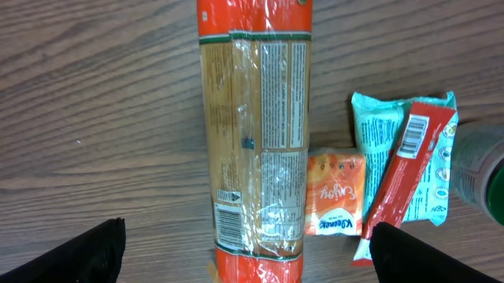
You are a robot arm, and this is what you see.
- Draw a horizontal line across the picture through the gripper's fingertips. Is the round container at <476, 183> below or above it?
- above
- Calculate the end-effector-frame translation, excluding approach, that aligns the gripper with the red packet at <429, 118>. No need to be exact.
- right: 13 centimeters / up: 1 centimeter
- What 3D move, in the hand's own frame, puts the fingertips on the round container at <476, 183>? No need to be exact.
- right: 16 centimeters / down: 3 centimeters / forward: 8 centimeters
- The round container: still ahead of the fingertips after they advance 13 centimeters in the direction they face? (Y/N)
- N
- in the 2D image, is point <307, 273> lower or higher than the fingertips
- lower
